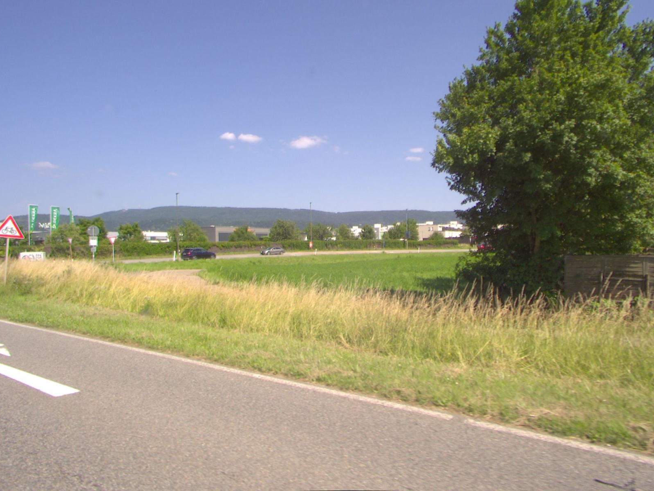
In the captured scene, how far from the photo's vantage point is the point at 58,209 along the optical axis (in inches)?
3080

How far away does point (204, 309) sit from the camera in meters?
10.0

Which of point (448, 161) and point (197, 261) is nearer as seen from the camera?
point (448, 161)

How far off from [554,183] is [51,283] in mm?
16501

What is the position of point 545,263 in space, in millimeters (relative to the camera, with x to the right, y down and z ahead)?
(6684, 529, 11946)

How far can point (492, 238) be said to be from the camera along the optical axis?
514 inches

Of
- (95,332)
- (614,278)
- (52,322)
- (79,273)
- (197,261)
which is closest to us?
(95,332)

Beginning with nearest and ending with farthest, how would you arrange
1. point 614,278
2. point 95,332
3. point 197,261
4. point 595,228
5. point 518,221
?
point 95,332 < point 595,228 < point 614,278 < point 518,221 < point 197,261

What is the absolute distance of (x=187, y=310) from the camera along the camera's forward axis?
32.7 feet

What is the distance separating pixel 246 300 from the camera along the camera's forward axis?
977cm

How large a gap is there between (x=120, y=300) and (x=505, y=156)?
10640mm

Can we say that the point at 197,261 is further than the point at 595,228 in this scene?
Yes

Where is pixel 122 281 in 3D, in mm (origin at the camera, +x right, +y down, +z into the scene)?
(-6636, 1133, 13432)

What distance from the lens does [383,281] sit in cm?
2354

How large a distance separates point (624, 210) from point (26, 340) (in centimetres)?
1332

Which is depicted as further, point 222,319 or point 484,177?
point 484,177

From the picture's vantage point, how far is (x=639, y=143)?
9.47m

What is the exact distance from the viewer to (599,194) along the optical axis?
416 inches

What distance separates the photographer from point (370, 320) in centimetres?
742

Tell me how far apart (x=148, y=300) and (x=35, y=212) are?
80891mm

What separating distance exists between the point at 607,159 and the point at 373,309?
788 centimetres

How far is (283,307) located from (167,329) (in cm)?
235

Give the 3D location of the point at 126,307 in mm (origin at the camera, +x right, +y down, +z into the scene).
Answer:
(-5404, 1609, 11161)
